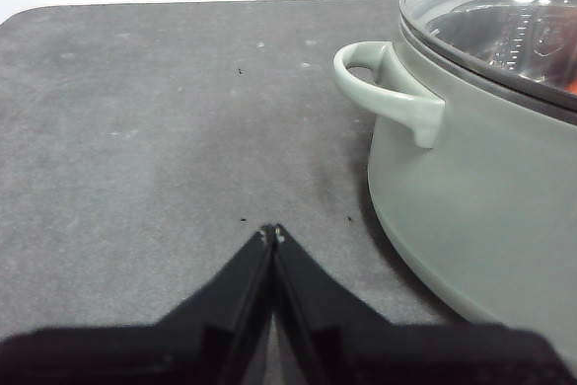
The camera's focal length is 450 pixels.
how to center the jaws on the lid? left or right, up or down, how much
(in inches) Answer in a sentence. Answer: The lateral and vertical move bringing the gripper in line with the lid is 6.2 inches to the right and 1.8 inches up.
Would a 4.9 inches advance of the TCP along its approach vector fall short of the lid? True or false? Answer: True.
